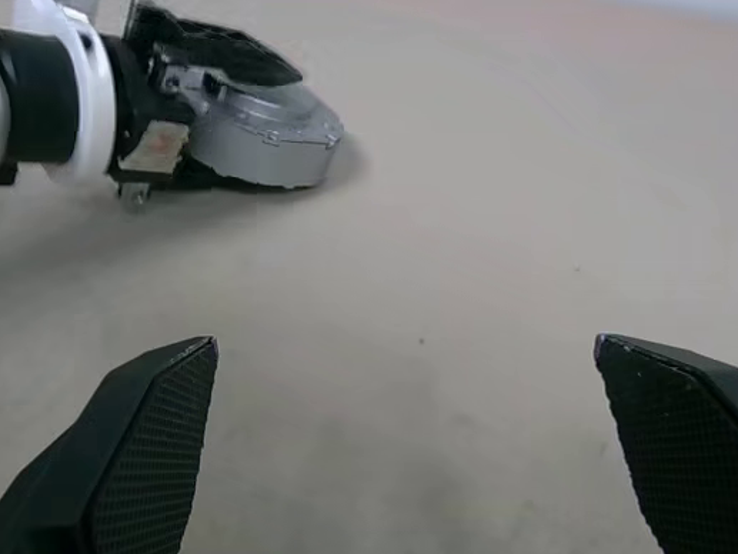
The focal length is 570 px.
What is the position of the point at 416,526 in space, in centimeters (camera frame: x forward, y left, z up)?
(16.2, -1.4, -7.2)

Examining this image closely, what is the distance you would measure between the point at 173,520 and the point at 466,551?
0.351 ft

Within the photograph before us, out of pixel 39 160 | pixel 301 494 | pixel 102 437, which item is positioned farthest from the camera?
pixel 39 160

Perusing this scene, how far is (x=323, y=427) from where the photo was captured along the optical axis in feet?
0.589

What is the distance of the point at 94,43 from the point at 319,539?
0.195 metres

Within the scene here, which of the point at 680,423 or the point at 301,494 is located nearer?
the point at 680,423

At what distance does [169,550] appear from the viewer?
2.96 inches

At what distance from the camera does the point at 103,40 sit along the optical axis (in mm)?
221

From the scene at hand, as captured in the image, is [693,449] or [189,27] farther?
[189,27]

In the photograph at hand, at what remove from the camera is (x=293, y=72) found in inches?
10.88

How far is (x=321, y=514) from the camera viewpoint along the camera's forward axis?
0.161 meters

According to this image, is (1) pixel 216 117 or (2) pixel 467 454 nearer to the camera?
(2) pixel 467 454

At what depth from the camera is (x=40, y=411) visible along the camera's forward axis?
0.188 m

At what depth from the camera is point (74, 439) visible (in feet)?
0.213

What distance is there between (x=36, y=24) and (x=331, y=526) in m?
0.224

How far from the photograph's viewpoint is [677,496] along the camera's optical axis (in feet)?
0.263

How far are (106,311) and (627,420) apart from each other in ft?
0.645

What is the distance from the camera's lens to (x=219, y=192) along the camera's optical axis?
0.926ft

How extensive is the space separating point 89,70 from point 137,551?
0.645ft

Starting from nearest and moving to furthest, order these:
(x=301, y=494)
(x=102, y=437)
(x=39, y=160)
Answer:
(x=102, y=437), (x=301, y=494), (x=39, y=160)

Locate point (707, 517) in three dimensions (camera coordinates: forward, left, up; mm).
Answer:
(74, -44, -31)

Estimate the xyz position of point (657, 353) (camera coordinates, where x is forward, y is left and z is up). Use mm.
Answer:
(88, -44, -12)
